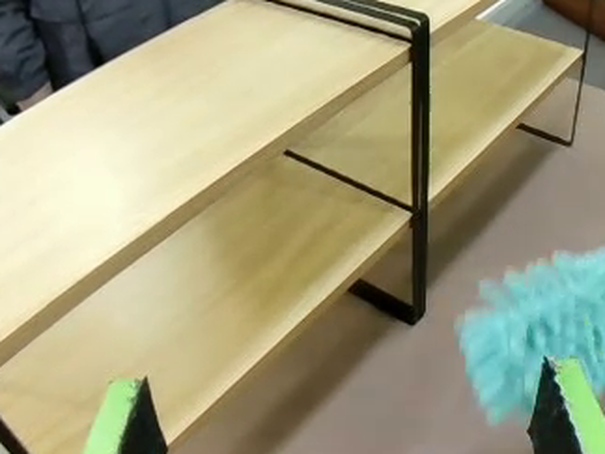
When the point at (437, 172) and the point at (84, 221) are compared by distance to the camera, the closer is the point at (84, 221).
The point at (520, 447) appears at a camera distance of 61cm.
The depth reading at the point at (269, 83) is 48cm.
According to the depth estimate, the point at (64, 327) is 57cm from the camera.
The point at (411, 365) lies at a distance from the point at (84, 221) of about 42cm.
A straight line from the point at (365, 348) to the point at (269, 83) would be 35cm long.
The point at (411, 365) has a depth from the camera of 70cm.
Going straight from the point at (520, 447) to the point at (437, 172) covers 29cm.
